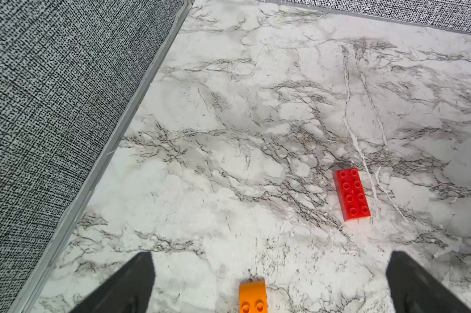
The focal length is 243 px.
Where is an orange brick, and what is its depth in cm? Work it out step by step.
Location: (253, 309)
Opposite edges: (239, 310), (267, 309)
Size in pixels = sqrt((267 - 239)^2 + (310 - 309)^2) = 28 px
True size ≈ 3.1 cm
Distance = focal length * true size / size in pixels = 243 * 3.1 / 28 = 26.9 cm
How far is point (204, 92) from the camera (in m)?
0.416
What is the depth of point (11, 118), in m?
0.303
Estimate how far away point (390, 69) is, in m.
0.438
